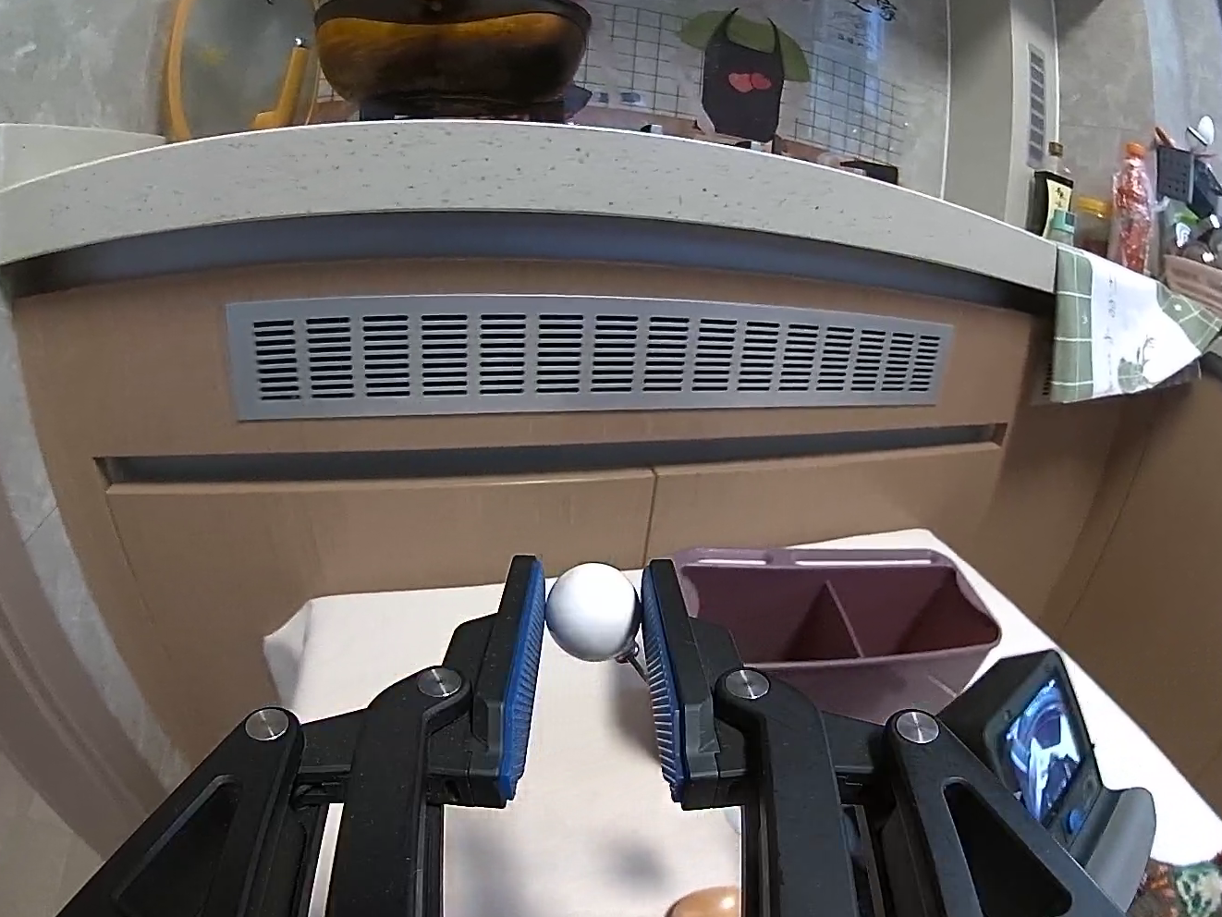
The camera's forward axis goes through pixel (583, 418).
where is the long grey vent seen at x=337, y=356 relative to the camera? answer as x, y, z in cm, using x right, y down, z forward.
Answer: -16.0, -4.4, 33.7
